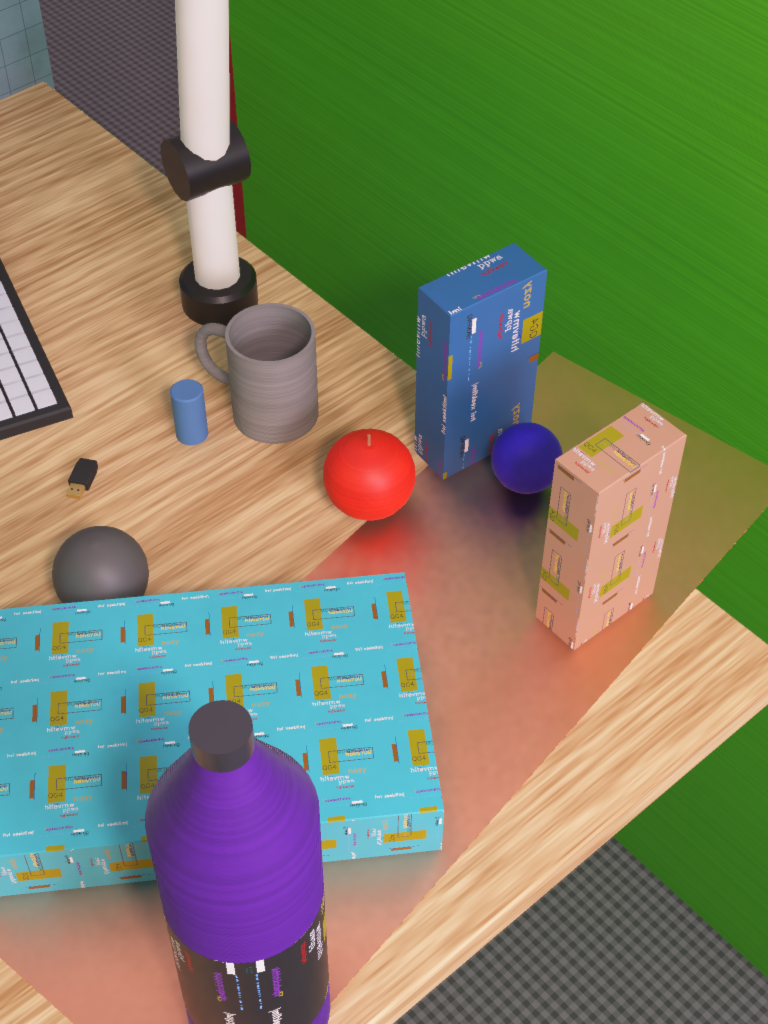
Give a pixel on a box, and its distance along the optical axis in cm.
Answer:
(608, 523), 103.7 cm

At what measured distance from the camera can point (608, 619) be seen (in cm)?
113.8

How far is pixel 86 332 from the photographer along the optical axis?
1359 mm

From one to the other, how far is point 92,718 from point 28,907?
127 mm

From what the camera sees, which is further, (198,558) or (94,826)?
(198,558)

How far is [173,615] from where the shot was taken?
1085mm

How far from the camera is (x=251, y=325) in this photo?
1.26 m

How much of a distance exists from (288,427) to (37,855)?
1.418 feet

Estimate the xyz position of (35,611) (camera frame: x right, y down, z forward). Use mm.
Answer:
(-247, 70, 1087)

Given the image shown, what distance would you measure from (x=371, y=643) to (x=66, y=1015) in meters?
0.31

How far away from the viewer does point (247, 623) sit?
3.546ft

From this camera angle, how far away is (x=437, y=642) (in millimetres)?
1134

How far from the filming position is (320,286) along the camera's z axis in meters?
1.92

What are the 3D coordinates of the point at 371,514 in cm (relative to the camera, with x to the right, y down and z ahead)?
(-1.0, 0.2, 118.3)

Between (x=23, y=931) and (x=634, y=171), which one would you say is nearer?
(x=23, y=931)

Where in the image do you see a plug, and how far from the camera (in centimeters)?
[81, 477], 123.1 centimeters

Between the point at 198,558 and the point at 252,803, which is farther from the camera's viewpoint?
the point at 198,558

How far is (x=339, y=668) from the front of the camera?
3.463 ft

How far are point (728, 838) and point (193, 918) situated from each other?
1186 mm
